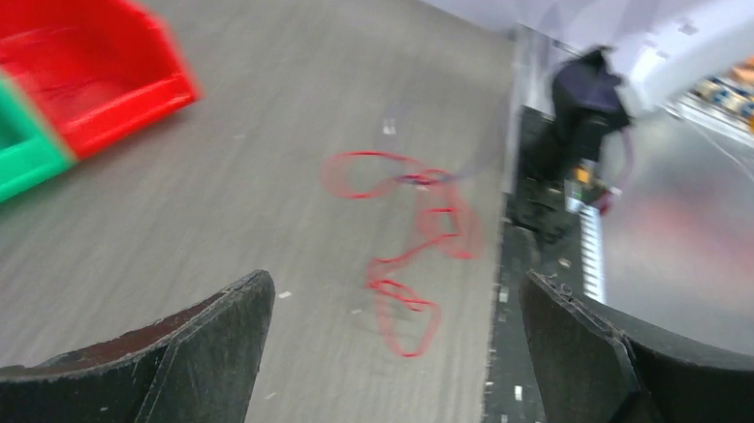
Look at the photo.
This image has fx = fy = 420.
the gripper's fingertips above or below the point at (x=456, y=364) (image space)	above
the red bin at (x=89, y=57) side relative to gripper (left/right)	left
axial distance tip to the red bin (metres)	0.309
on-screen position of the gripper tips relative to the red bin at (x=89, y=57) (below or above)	below
